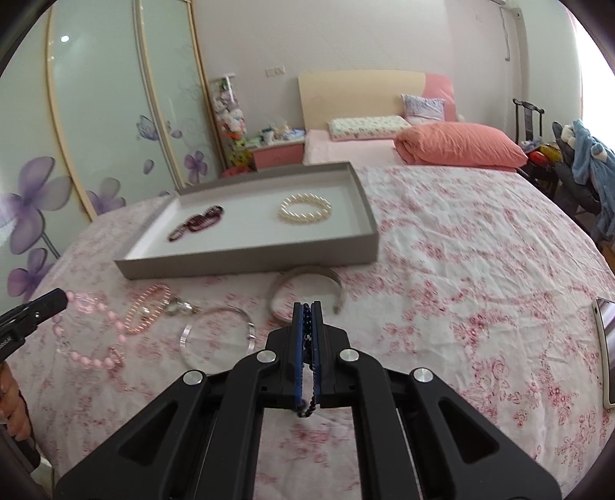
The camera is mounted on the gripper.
Operator: Report the depth value at the point at (x=209, y=284). Answer in a sentence.
Robot: Relative to the camera, the point at (x=209, y=284) sits at a depth of 9.2 inches.
Operator: Report the depth value at the point at (x=503, y=186). Answer in a sentence.
Robot: Relative to the camera, the point at (x=503, y=186) sits at a depth of 12.7 inches.
Operator: Report the depth value at the point at (x=322, y=411). Answer in a sentence.
Robot: Relative to the camera, the point at (x=322, y=411) sits at a depth of 5.0 inches.
Operator: Report the depth value at the point at (x=247, y=230). Answer in a sentence.
Robot: Relative to the camera, the point at (x=247, y=230) sits at a depth of 11.9 inches.
Operator: Report the depth value at the point at (x=502, y=256). Answer in a sentence.
Robot: Relative to the camera, the point at (x=502, y=256) sits at a depth of 7.8 inches.
Operator: Report the depth value at the point at (x=345, y=356). Answer in a sentence.
Robot: Relative to the camera, the point at (x=345, y=356) sits at a depth of 3.0 inches.
Operator: How far off is the point at (x=485, y=350) from whoever took this picture? Answer in a sentence.
Robot: The point at (x=485, y=350) lies at roughly 5.1 inches from the camera.
Operator: How far is the point at (x=322, y=411) to the point at (x=485, y=350)? Answer in a sentence.
Robot: The point at (x=322, y=411) and the point at (x=485, y=350) sit about 5.1 inches from each other.
